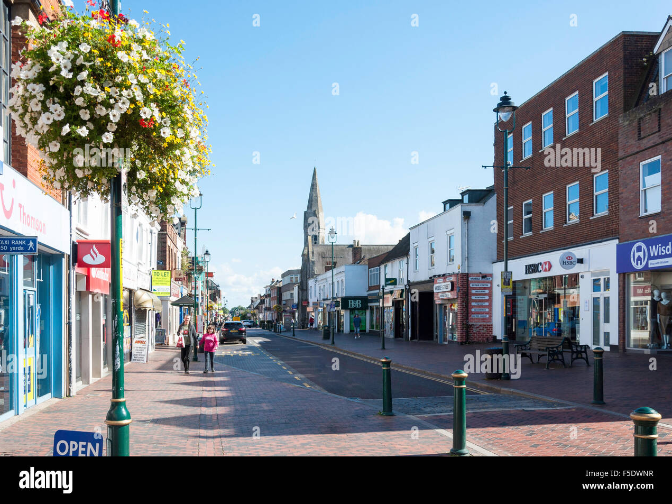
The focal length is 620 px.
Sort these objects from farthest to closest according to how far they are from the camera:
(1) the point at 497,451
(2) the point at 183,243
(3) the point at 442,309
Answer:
(2) the point at 183,243, (3) the point at 442,309, (1) the point at 497,451

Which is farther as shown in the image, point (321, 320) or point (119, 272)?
point (321, 320)

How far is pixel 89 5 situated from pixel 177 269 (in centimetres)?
4710

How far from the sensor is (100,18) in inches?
226

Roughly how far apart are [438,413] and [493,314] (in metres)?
21.9

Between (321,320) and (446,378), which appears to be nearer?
(446,378)

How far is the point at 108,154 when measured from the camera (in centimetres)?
563

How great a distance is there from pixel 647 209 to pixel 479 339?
1409cm

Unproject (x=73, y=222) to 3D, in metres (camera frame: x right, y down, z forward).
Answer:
(-5.86, -0.66, 13.80)

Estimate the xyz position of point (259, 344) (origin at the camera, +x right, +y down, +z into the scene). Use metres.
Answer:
(-5.14, 6.22, 41.69)

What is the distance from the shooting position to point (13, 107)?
5.72 metres

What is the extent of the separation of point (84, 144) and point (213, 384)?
463 inches

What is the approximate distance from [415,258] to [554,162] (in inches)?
661

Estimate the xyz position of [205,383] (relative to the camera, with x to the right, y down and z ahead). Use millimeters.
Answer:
(-3524, 3553, 16720)

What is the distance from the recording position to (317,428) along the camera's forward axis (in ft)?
31.2

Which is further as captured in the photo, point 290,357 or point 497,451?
point 290,357

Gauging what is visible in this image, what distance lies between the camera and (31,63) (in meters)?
5.51

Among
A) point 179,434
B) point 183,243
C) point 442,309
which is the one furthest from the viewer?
point 183,243

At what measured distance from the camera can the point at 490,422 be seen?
389 inches

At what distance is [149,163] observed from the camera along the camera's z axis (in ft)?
19.4

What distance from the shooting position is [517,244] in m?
29.1

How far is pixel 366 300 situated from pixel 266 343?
19.6 meters
